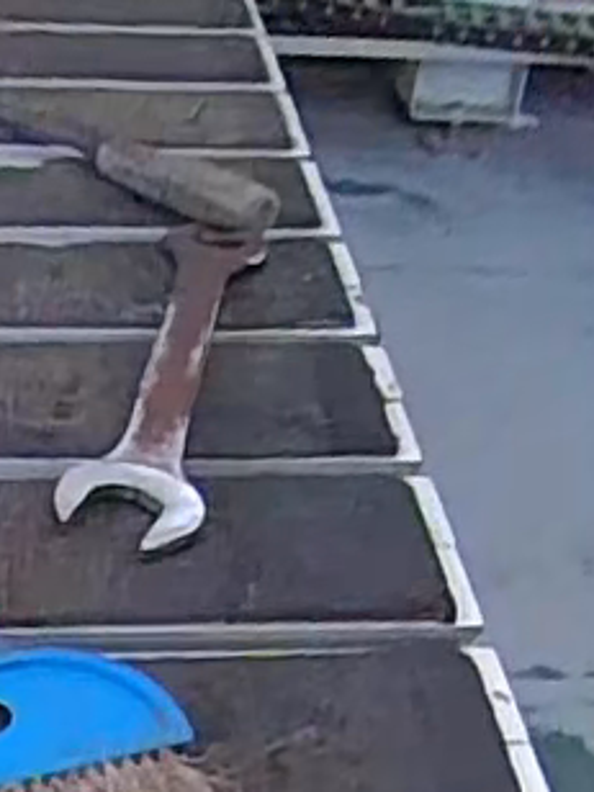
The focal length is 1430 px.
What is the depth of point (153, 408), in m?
0.632
